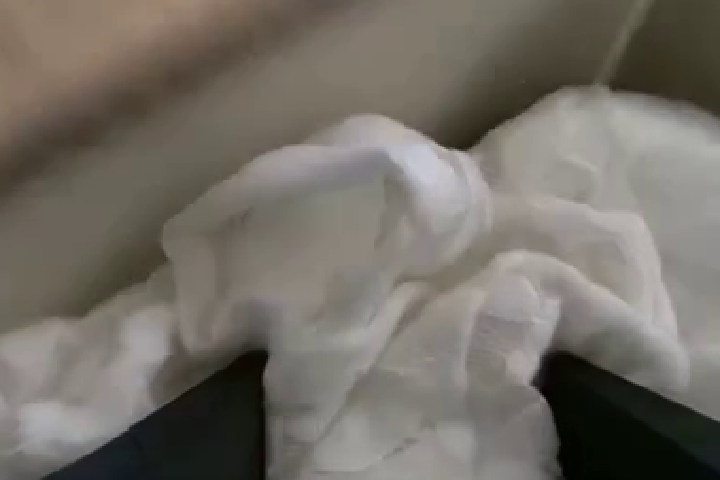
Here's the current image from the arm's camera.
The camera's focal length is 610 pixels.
> Q: Based on the wrist camera image, which vertical direction must the end effector shift to point directly at the white garment at (382, 216)?
A: down
B: up
B
> how far sideways is the white garment at (382, 216) from the tool tip
Use inches.
0.2 inches left
